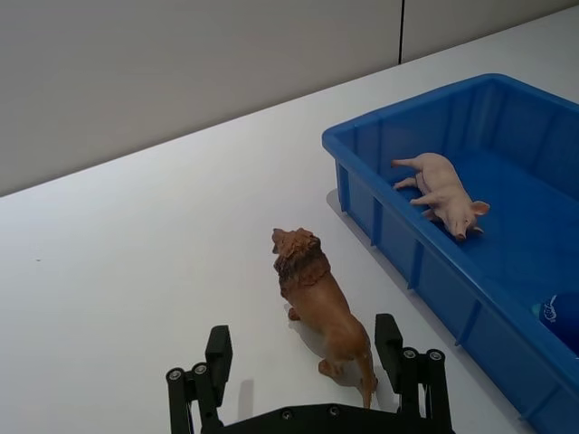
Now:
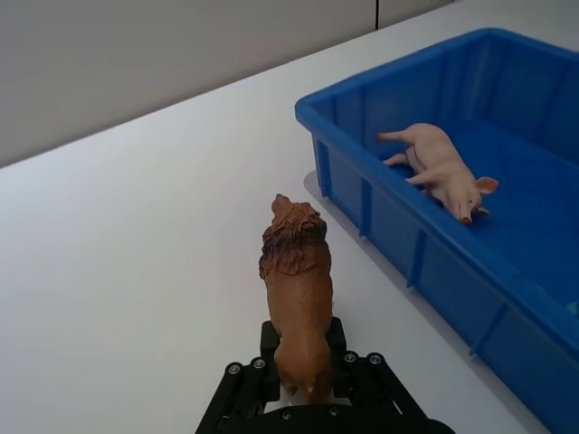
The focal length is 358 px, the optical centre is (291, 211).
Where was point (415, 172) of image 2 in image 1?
[422, 193]
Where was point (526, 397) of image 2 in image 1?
[497, 379]
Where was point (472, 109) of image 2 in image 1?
[479, 141]
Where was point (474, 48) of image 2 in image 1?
[479, 90]
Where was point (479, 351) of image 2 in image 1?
[462, 342]
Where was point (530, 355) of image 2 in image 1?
[496, 341]
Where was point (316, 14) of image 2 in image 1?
[344, 49]
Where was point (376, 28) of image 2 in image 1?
[399, 62]
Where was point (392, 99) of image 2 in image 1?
[405, 131]
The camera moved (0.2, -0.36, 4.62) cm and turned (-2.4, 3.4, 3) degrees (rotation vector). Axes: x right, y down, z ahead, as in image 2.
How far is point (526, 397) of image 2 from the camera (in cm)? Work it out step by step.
Match in image 1: (497, 379)
Lens distortion: small
Without the rotation = (497, 379) rotated by (2.4, -3.4, -3) degrees = (474, 346)
Parallax in x = 474 - 526 = -52 px
Pixels from centre = 474 - 291 = 183 px
Depth = (focal length × move right - pixels from centre × move ahead) / parallax = (358 × 0.2 - 183 × 4.62) / (-52) = (71.6 - 845.46) / (-52) = -773.86 / (-52) = 14.9 cm
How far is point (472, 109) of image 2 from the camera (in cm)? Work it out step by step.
Match in image 1: (479, 141)
Lens distortion: small
Without the rotation = (479, 141) rotated by (2.4, -3.4, -3) degrees = (450, 118)
Parallax in x = 450 - 472 = -22 px
Pixels from centre = 450 - 291 = 159 px
Depth = (focal length × move right - pixels from centre × move ahead) / parallax = (358 × 0.2 - 159 × 4.62) / (-22) = (71.6 - 734.58) / (-22) = -662.98 / (-22) = 30.1 cm
